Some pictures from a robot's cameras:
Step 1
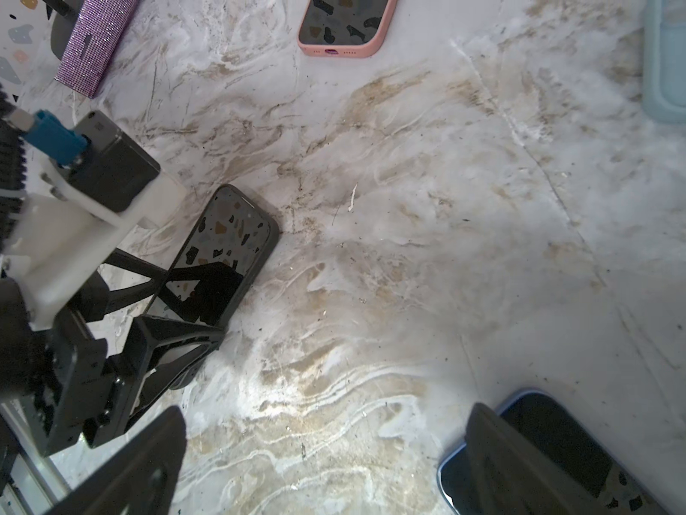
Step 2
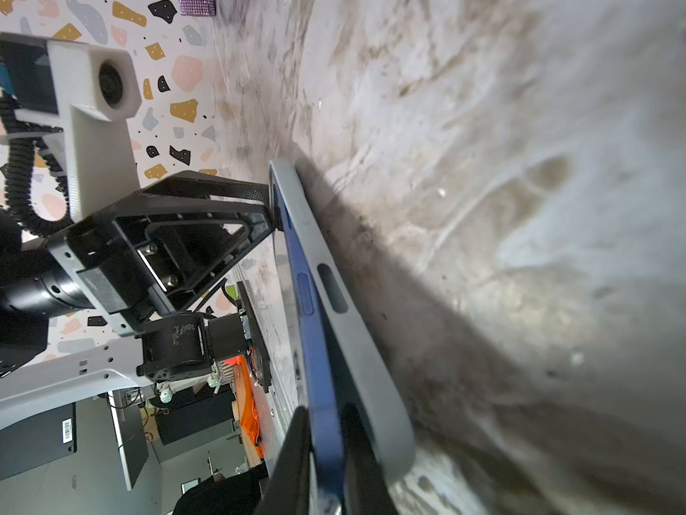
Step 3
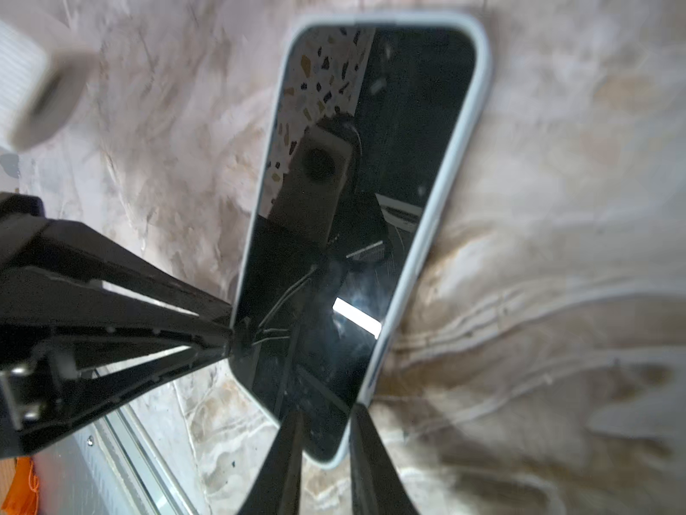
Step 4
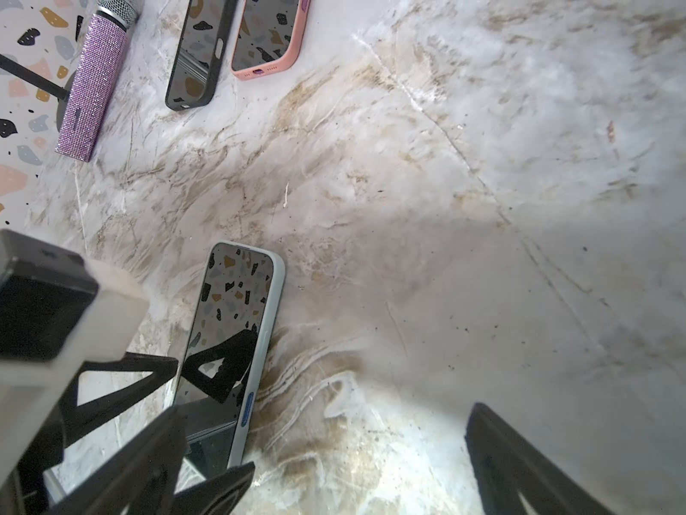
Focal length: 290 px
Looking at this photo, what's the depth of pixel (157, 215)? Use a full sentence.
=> Measured from the camera, pixel (157, 215) is 28.9 cm away.
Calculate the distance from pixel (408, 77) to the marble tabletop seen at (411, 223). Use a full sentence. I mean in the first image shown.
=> The 3D distance between pixel (408, 77) and the marble tabletop seen at (411, 223) comes to 10.0 cm.
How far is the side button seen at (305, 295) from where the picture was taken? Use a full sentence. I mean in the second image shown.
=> The side button seen at (305, 295) lies at roughly 9.9 cm from the camera.
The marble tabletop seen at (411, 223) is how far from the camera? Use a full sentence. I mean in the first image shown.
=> The marble tabletop seen at (411, 223) is at a depth of 18.6 cm.
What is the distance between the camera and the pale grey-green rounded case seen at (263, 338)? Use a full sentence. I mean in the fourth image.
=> The estimated depth of the pale grey-green rounded case seen at (263, 338) from the camera is 19.3 cm.
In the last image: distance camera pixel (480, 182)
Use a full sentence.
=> In camera coordinates, pixel (480, 182) has a depth of 15.2 cm.
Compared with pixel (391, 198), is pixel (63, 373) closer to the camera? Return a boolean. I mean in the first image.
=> true
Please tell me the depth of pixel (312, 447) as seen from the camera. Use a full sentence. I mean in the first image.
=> Pixel (312, 447) appears at a camera distance of 18.3 cm.
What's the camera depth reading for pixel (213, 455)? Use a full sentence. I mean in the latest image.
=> The range from the camera to pixel (213, 455) is 18.9 cm.
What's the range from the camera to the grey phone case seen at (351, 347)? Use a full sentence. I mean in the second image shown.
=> The distance from the camera to the grey phone case seen at (351, 347) is 8.9 cm.
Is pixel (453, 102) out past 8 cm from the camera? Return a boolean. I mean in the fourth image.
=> true
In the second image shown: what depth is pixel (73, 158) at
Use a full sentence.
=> Pixel (73, 158) lies at roughly 13.8 cm from the camera.
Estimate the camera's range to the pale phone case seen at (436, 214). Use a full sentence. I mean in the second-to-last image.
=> The pale phone case seen at (436, 214) sits 9.0 cm from the camera.
